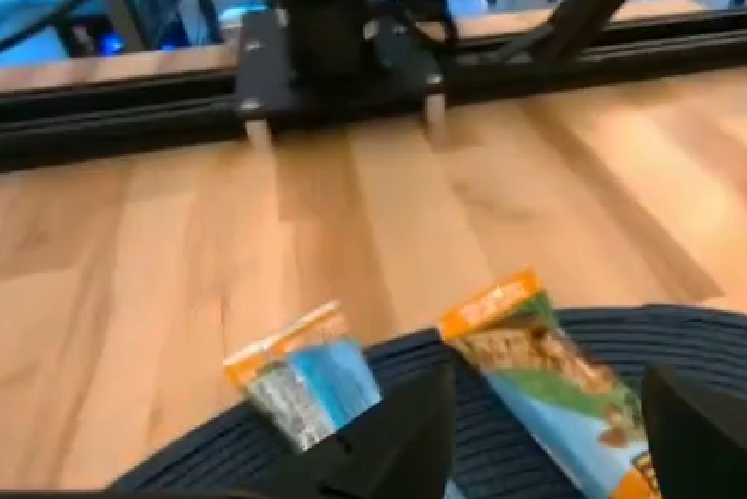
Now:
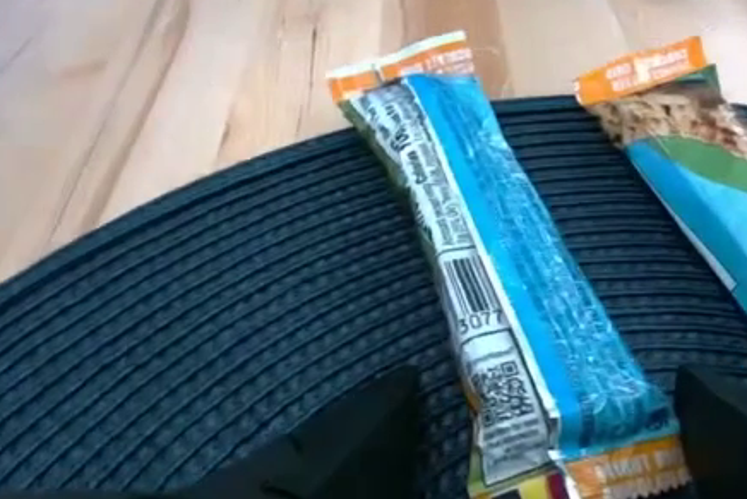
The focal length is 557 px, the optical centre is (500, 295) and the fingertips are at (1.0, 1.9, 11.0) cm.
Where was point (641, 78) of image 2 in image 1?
[489, 310]
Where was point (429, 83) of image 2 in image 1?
[312, 358]
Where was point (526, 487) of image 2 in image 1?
out of view
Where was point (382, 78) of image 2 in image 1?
[272, 357]
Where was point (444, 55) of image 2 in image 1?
[323, 324]
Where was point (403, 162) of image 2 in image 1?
[304, 438]
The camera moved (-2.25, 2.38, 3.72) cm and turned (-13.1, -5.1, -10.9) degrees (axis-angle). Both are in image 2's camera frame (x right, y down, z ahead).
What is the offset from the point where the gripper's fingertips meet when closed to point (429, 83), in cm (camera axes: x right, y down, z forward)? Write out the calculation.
In image 1: (312, 358)
Lens distortion: small
With the camera's turn undone = (312, 358) rotated by (13.1, 5.1, 10.9) degrees = (368, 199)
Parallax in y = 199 - 83 = 116 px
Pixels from centre = 199 - 295 = -96 px
Depth = (focal length * move down - pixels from centre * move ahead) / parallax = (557 * 2.38 - (-96) * 3.72) / 116 = (1325.66 - (-357.12)) / 116 = 1682.78 / 116 = 14.5 cm
Right of the camera = (x - centre x) * depth / focal length = (429 - 500) * 14.5 / 557 = -1.8 cm
Down from the camera = (y - centre y) * depth / focal length = (83 - 295) * 14.5 / 557 = -5.5 cm
Offset = (right, down, depth) - fingertips = (-1.8, -5.5, 14.5) - (1.0, 1.9, 11.0) = (-2.8, -7.4, 3.5) cm
Would the fingertips close on that exact spot? no
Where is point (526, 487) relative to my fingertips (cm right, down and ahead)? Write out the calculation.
In image 1: out of view, so can't triangulate
Depth: about 9.3 cm
Right of the camera = (x - centre x) * depth / focal length = (526 - 500) * 9.3 / 557 = 0.4 cm
Down from the camera = (y - centre y) * depth / focal length = (487 - 295) * 9.3 / 557 = 3.2 cm
Offset = (right, down, depth) - fingertips = (0.4, 3.2, 9.3) - (1.0, 1.9, 11.0) = (-0.6, 1.3, -1.7) cm
Would the fingertips close on that exact spot? yes
